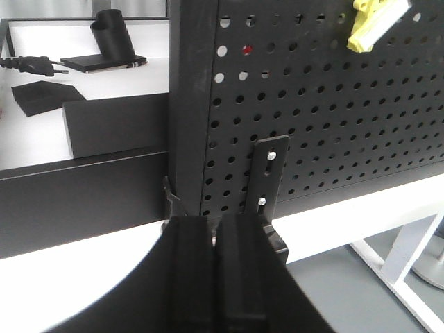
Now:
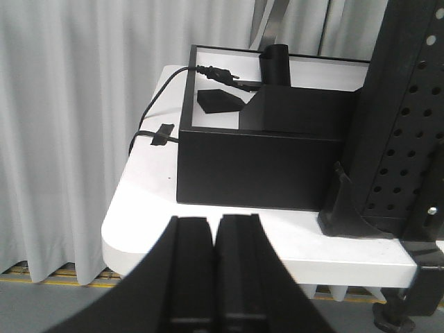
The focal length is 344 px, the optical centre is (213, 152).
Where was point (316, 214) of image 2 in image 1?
[159, 223]
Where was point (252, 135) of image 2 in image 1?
[60, 169]
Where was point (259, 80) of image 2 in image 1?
[99, 52]
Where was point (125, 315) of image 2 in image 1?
on the gripper
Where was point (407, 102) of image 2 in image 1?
[214, 115]
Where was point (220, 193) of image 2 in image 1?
[43, 235]
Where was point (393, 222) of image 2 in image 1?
[230, 219]
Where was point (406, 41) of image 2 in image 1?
[195, 56]
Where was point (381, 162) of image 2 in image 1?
[205, 174]
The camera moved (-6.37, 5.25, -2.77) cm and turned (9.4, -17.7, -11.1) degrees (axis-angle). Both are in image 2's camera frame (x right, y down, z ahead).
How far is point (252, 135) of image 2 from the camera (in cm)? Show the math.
Match in image 1: (60, 169)
Lens distortion: small
Without the rotation = (60, 169) rotated by (-9.4, 17.7, 11.1) degrees = (168, 205)
Shift in x = 168 - 252 = -84 px
Pixels from centre = 168 - 213 = -45 px
Depth = (focal length × move right - pixels from centre × move ahead) / shift = (344 × (-6.37) - (-45) × (-2.77)) / (-84) = (-2191.28 - 124.65) / (-84) = -2315.93 / (-84) = 27.6 cm
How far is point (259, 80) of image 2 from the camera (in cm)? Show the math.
Match in image 1: (99, 52)
Lens distortion: small
Without the rotation = (99, 52) rotated by (-9.4, 17.7, 11.1) degrees = (225, 105)
Shift in x = 225 - 259 = -34 px
Pixels from centre = 225 - 213 = 12 px
Depth = (focal length × move right - pixels from centre × move ahead) / shift = (344 × (-6.37) - 12 × (-2.77)) / (-34) = (-2191.28 - (-33.24)) / (-34) = -2158.04 / (-34) = 63.5 cm
